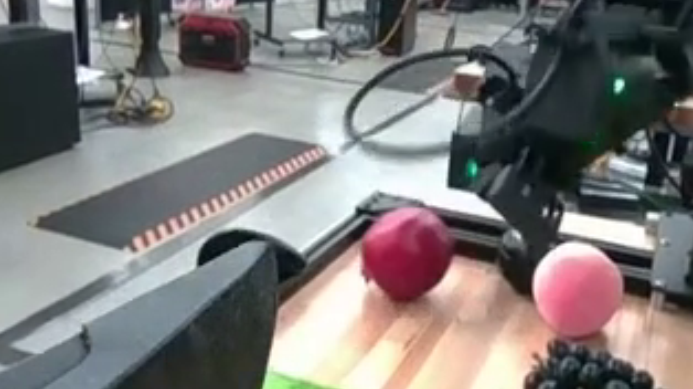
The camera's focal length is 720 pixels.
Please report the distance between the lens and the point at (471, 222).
The depth is 2.5ft.

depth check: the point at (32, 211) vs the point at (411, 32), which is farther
That would be the point at (411, 32).

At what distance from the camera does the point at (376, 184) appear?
11.0ft, roughly.

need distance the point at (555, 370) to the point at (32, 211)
~9.4ft

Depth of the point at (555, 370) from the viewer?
The depth is 1.6ft.

